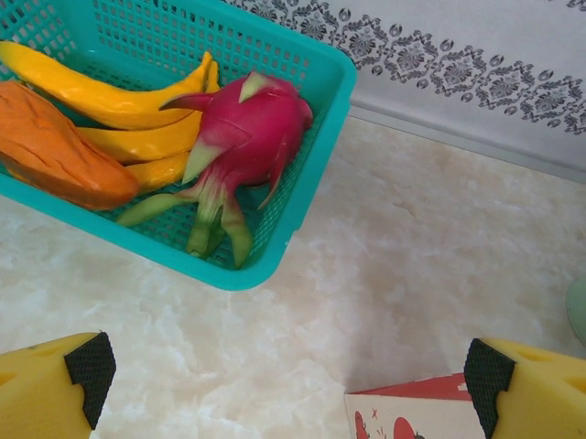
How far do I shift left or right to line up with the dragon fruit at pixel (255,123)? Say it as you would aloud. left three centimetres
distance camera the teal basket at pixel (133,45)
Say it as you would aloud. forty-two centimetres
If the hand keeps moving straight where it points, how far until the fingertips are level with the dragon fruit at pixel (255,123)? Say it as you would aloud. twenty-five centimetres
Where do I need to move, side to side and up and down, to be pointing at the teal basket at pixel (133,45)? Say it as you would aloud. left eighteen centimetres; up eight centimetres
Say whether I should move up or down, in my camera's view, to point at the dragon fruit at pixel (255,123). up
